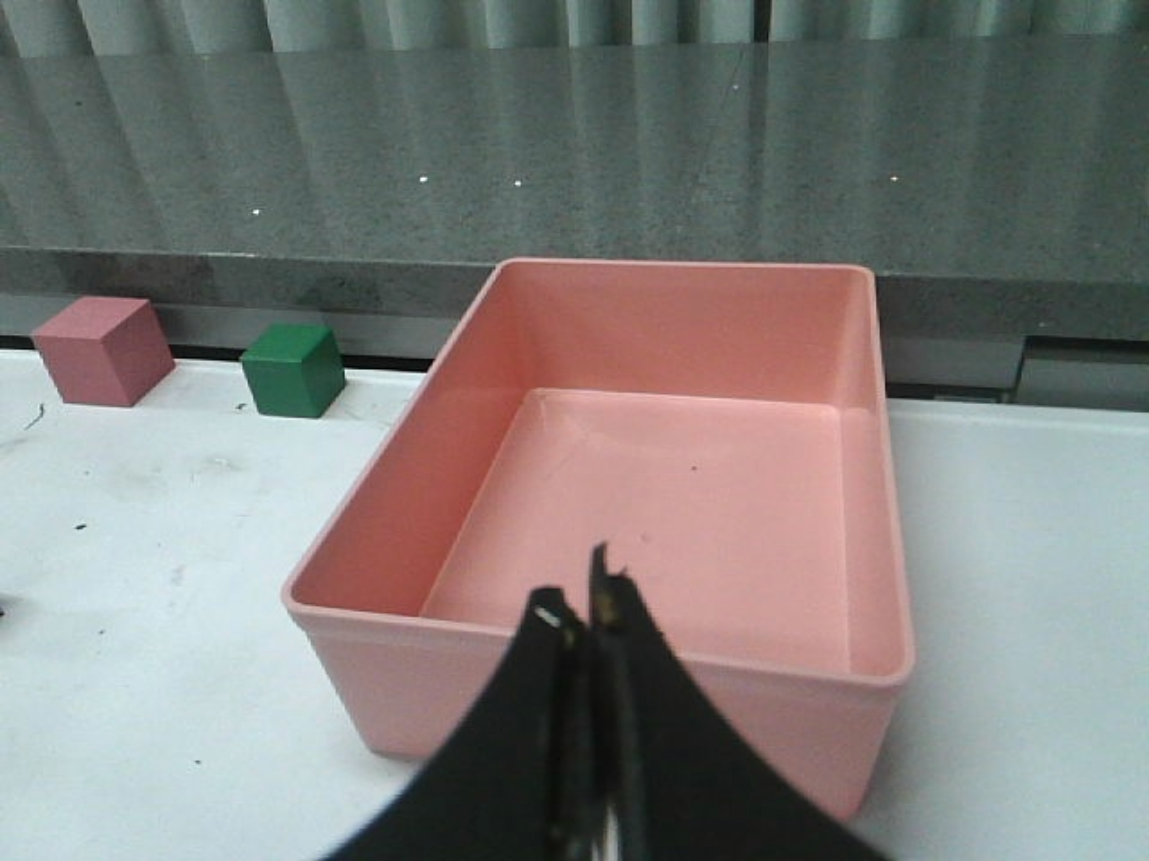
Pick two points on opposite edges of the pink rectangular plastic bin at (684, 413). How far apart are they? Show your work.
Real size ~ 23.5 cm
Edge pixels: (363, 475), (901, 548)
Size in pixels = sqrt((901 - 363)**2 + (548 - 475)**2) = 543 px
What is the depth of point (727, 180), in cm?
70.4
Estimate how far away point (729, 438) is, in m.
0.571
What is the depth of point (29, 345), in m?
0.765
